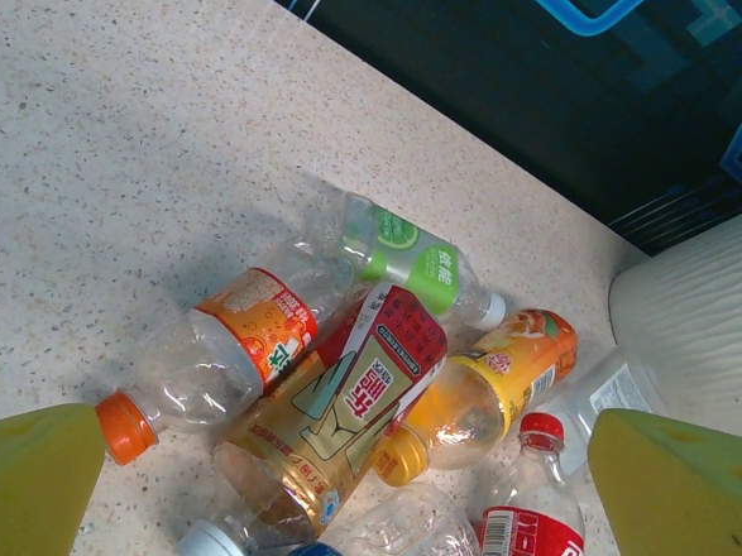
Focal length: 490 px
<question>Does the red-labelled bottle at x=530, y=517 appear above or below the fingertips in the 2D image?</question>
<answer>below</answer>
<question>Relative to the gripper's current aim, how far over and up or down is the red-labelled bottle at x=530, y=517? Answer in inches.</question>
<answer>4.5 to the right / 8.1 down</answer>
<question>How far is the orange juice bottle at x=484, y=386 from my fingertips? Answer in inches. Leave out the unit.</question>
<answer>9.5</answer>
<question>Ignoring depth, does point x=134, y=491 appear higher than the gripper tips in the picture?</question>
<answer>no</answer>
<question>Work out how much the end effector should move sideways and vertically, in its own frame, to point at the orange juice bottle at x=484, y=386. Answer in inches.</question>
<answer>3.5 to the right / 5.7 down</answer>
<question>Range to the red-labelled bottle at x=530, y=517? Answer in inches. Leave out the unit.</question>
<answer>11.6</answer>
